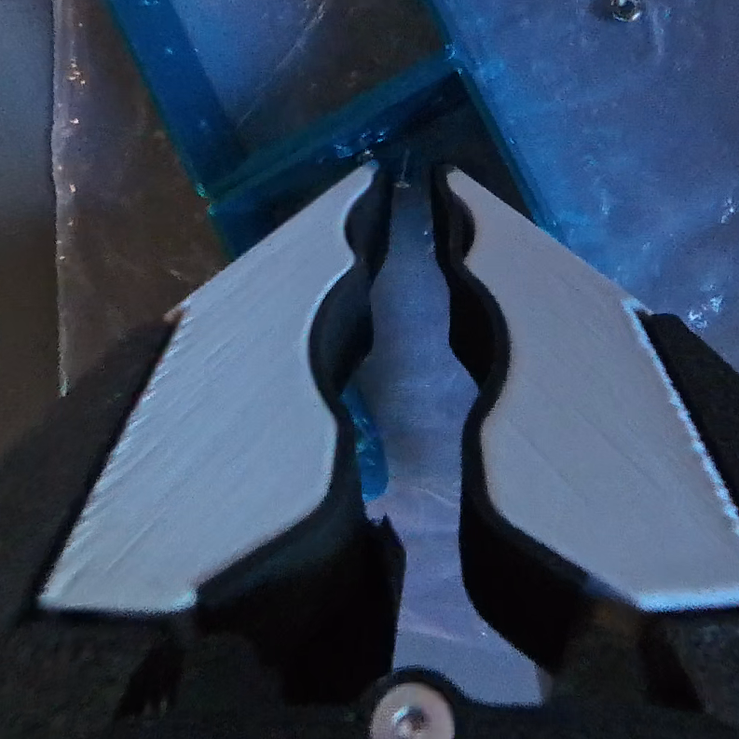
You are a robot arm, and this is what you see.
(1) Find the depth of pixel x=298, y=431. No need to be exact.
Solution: 0.08 metres
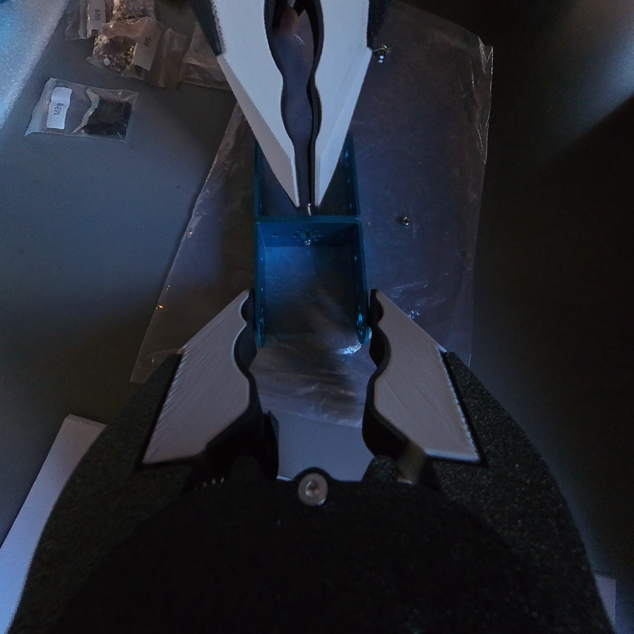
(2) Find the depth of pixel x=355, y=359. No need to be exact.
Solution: 0.15 metres
